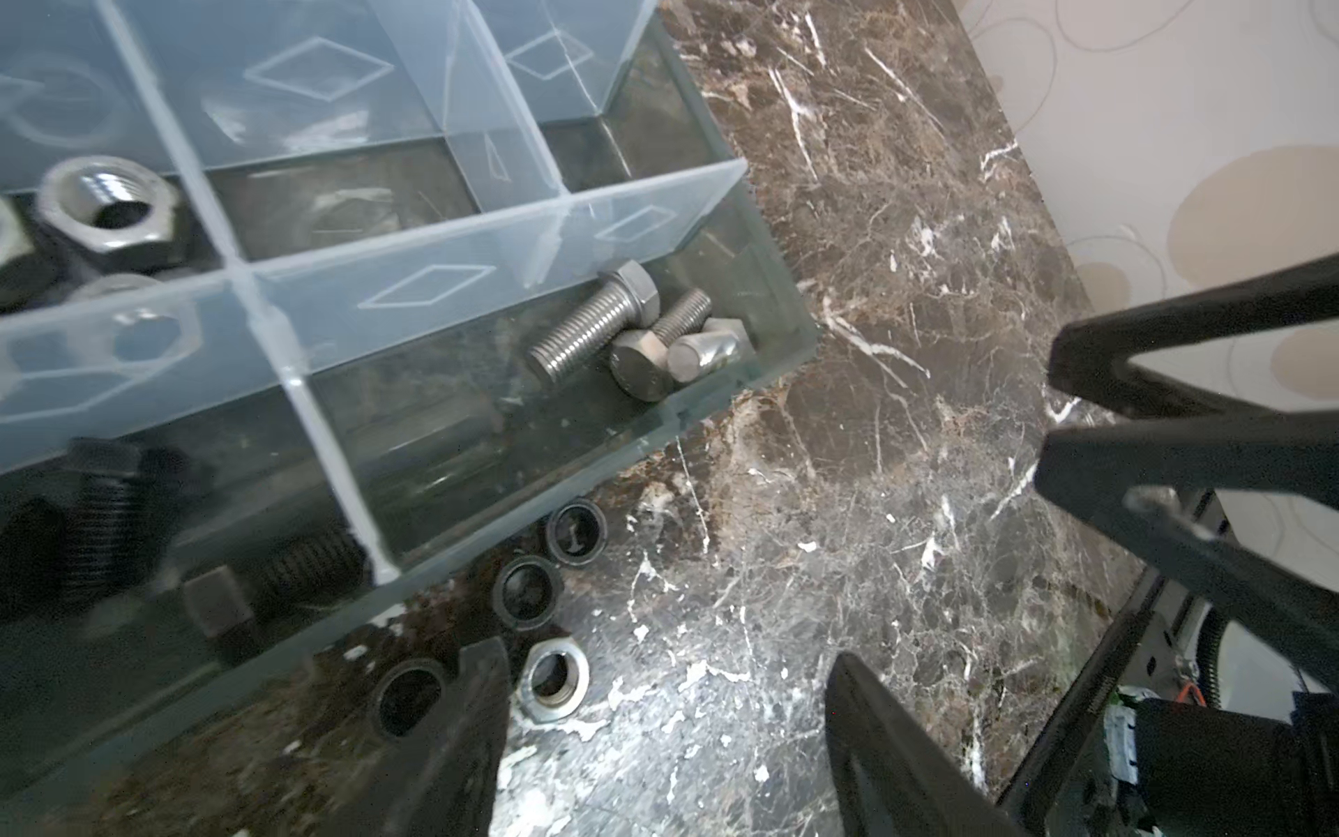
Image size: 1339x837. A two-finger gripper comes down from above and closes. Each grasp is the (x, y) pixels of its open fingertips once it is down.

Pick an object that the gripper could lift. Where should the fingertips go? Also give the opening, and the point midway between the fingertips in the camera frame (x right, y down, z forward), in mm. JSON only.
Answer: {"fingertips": [[498, 751], [594, 610]], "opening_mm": 44, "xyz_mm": [-36, 75, 147]}

